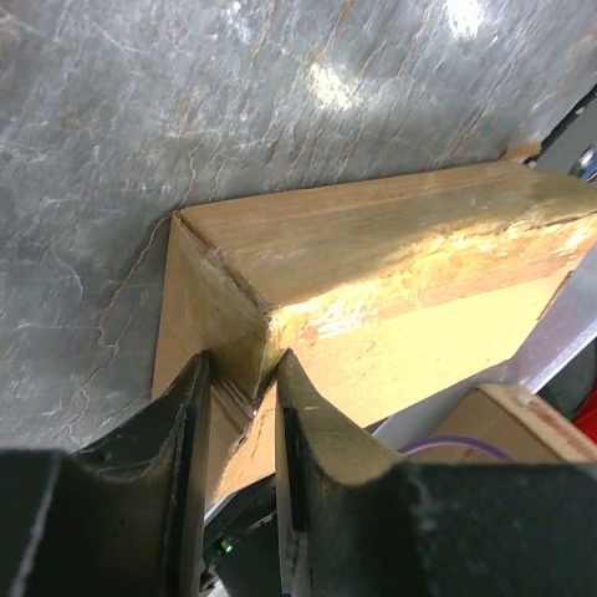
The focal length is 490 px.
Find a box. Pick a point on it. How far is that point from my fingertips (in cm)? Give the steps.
Where the fingertips would meet: at (240, 361), depth ≈ 14.9 cm
Box: at (389, 280), depth ≈ 13.8 cm
Ahead = object depth - fingertip depth = 13.8 - 14.9 = -1.1 cm
Right of the fingertips ≈ 4.2 cm
Down from the fingertips ≈ -2.4 cm
Distance = sqrt(ahead^2 + right^2 + down^2) = sqrt((-1.1)^2 + 4.2^2 + (-2.4)^2) = 5.0 cm
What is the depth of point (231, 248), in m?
0.128
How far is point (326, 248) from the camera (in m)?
0.134
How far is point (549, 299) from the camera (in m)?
0.228
